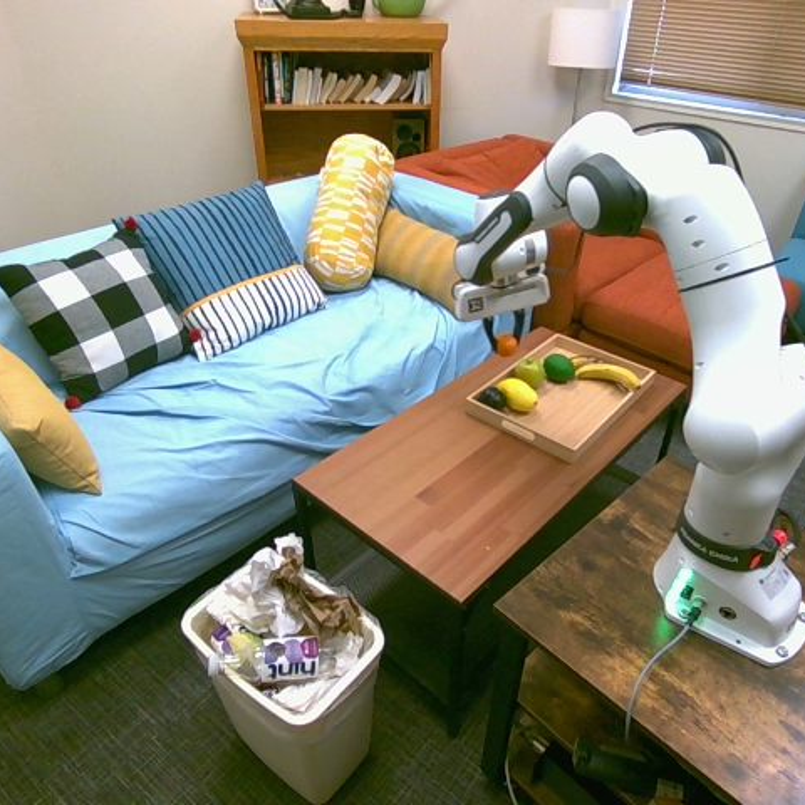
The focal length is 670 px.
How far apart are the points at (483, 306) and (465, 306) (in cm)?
4.0
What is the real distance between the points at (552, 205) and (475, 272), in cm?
21.5
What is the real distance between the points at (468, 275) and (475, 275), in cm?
1.7
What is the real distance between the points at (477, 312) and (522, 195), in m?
0.38
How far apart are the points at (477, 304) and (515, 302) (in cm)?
8.5
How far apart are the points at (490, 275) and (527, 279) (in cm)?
19.3
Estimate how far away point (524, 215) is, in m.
1.04
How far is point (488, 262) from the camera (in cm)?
116.0
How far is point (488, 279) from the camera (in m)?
1.20
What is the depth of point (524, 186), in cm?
104.6
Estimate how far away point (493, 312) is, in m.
1.40
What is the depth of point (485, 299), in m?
1.38
